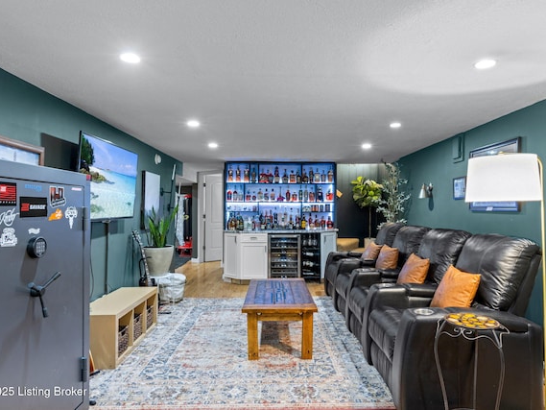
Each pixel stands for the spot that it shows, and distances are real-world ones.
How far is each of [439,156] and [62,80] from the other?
4.37 metres

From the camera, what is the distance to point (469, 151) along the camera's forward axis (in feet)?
12.9

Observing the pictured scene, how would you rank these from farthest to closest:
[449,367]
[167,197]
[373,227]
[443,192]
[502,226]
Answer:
1. [373,227]
2. [167,197]
3. [443,192]
4. [502,226]
5. [449,367]

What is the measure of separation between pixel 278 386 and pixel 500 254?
1.85 metres

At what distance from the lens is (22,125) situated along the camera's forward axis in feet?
8.47

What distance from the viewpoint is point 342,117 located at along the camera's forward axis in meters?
3.45

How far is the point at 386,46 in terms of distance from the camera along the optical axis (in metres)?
1.92

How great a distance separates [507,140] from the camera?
325cm

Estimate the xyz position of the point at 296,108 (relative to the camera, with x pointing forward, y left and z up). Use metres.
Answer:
(3.15, -0.21, 0.87)

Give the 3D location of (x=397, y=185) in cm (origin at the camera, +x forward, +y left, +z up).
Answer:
(617, -226, 35)

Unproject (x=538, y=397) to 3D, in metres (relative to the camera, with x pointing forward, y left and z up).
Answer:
(2.01, -1.59, -1.15)

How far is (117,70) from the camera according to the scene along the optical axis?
231 centimetres

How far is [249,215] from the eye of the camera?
681 centimetres

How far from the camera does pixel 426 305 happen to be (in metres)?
2.87

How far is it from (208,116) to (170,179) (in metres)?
3.02

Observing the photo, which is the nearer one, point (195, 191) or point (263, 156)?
point (263, 156)

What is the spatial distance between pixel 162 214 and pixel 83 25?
13.8 ft

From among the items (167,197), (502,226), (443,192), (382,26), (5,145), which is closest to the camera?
(382,26)

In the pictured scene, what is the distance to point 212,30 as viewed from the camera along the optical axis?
1778 millimetres

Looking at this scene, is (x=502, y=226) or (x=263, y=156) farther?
(x=263, y=156)

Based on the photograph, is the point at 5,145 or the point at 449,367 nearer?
the point at 449,367

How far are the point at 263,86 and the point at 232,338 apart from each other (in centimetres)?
240

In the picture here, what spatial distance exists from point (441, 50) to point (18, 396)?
8.69ft
